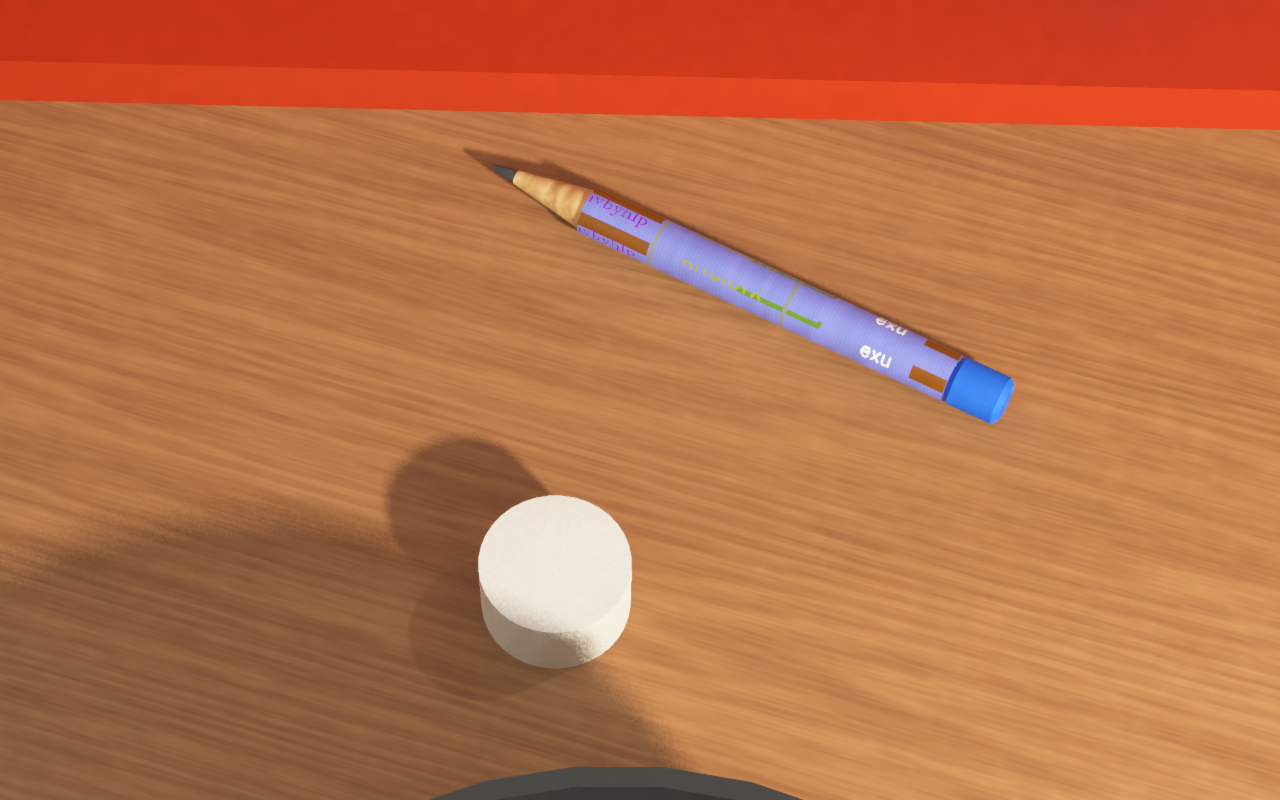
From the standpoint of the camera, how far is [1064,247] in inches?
18.41

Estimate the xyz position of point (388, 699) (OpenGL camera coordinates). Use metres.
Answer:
(-0.041, -0.049, -0.421)

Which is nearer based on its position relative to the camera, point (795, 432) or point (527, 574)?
point (527, 574)

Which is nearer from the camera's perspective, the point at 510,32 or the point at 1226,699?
the point at 1226,699

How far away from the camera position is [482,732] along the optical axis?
418mm

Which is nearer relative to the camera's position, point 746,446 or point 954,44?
point 746,446

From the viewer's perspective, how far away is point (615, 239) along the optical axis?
0.460 meters

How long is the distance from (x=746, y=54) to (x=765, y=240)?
0.115ft

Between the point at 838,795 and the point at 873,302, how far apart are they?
0.308ft

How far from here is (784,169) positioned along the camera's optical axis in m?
0.475

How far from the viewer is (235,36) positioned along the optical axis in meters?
0.474

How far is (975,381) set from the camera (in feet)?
1.453

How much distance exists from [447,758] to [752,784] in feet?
0.237

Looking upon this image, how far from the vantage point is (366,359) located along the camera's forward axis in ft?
1.488

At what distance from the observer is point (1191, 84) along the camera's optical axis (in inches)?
18.57

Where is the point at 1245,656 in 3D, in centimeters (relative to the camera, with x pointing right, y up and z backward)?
(10.0, -4.2, -42.7)

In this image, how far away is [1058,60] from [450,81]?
111 millimetres
